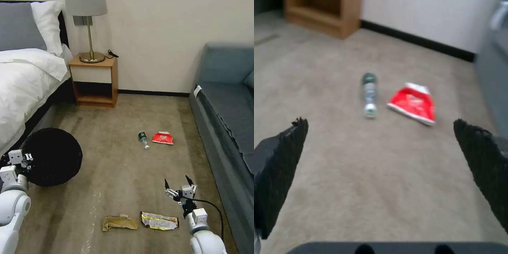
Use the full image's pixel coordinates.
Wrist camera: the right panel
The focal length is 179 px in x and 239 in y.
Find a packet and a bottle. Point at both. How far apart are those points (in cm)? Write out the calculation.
Packet: at (412, 104), depth ~ 61.8 cm
Bottle: at (369, 94), depth ~ 60.0 cm
Gap in the image plane ~ 15.1 cm
Depth gap = 61.8 - 60.0 = 1.8 cm
Straight-line distance = sqrt(gap in the image plane**2 + depth gap**2) = sqrt(15.1**2 + 1.8**2) = 15.2 cm
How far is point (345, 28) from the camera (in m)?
1.08
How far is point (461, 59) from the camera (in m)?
1.18
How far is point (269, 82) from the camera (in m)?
0.63
